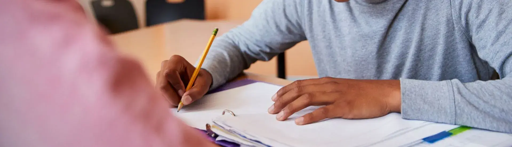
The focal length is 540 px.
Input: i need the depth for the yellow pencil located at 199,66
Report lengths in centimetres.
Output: 96.0 cm
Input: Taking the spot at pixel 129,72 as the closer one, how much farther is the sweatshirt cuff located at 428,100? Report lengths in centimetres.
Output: 37.6 cm
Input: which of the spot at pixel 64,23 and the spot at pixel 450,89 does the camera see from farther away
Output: the spot at pixel 450,89
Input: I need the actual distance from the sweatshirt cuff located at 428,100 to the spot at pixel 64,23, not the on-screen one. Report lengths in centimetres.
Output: 54.8 cm
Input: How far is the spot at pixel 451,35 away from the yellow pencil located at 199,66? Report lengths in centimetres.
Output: 45.3 cm
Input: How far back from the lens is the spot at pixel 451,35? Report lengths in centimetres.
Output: 96.9 cm
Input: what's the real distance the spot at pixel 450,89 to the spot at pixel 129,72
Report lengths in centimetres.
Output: 54.0 cm
